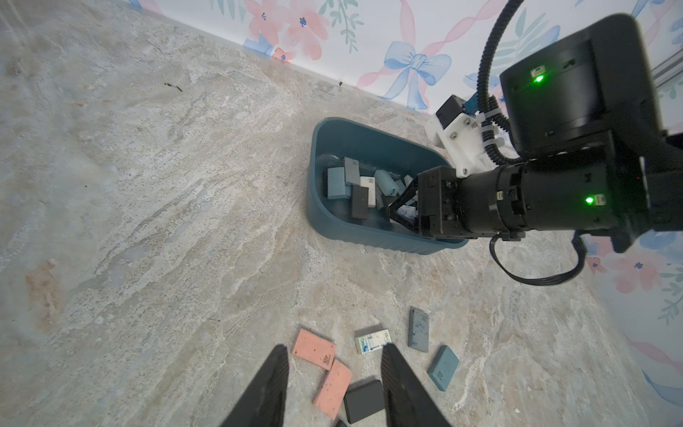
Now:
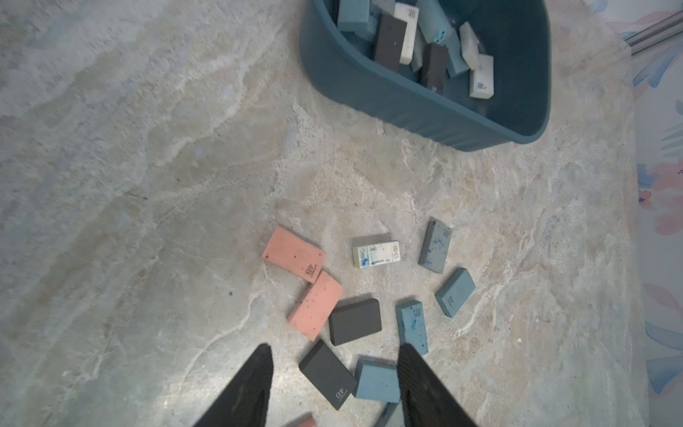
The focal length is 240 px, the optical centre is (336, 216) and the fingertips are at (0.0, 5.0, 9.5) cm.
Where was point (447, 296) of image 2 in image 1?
[436, 372]
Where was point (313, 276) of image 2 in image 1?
[329, 364]
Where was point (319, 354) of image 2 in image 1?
out of view
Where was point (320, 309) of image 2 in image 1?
[337, 391]
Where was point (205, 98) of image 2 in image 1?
[253, 251]
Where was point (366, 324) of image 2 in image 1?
[373, 403]
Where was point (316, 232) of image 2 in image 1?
[327, 330]
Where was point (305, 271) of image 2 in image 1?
[322, 361]
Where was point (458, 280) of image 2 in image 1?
[442, 356]
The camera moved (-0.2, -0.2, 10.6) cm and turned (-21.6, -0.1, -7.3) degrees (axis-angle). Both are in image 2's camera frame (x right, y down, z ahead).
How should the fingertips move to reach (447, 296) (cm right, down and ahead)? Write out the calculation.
Match in image 1: (436, 372)
Lens distortion: small, but non-square pixels can throw off triangulation
Depth ≈ 23.7 cm
Right of the camera ≈ 10.9 cm
Down from the camera ≈ 7.4 cm
Offset = (right, down, depth) − fingertips = (10.9, 7.4, 23.7) − (0.0, 5.0, 9.5) = (10.9, 2.4, 14.2) cm
Between the fingers? no
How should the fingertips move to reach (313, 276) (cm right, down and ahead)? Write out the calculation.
Match in image 1: (329, 364)
Lens distortion: small, but non-square pixels can throw off triangulation
Depth ≈ 18.3 cm
Right of the camera ≈ -1.8 cm
Down from the camera ≈ 4.2 cm
Offset = (right, down, depth) − fingertips = (-1.8, 4.2, 18.3) − (0.0, 5.0, 9.5) = (-1.8, -0.8, 8.8) cm
Between the fingers? no
